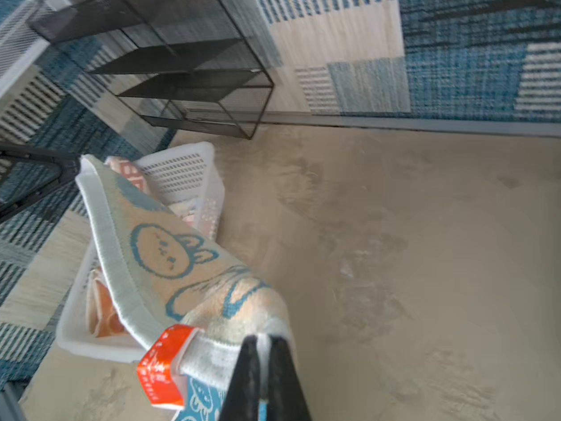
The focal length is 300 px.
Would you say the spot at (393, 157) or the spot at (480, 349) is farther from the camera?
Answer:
the spot at (393, 157)
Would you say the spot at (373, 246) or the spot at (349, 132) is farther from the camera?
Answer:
the spot at (349, 132)
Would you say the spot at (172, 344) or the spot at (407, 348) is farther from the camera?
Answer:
the spot at (407, 348)
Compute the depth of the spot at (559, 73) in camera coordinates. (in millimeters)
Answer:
386 millimeters
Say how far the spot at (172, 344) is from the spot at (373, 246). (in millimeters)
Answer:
369 millimeters
